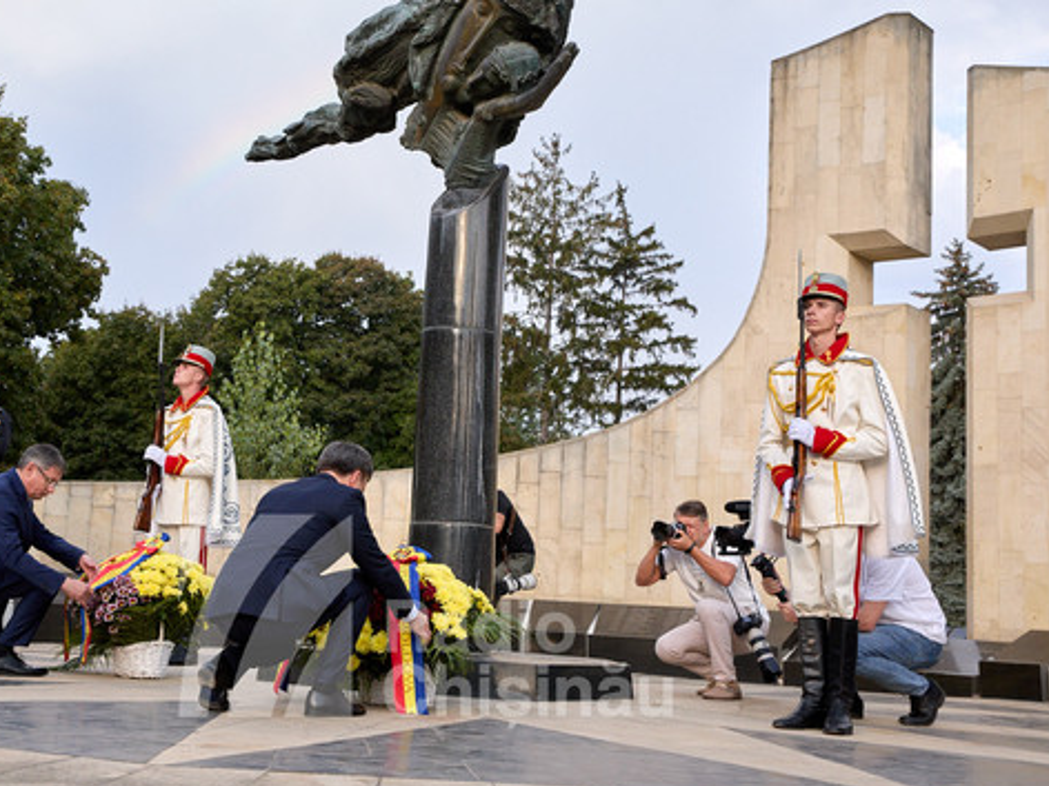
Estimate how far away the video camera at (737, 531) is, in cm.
828.1
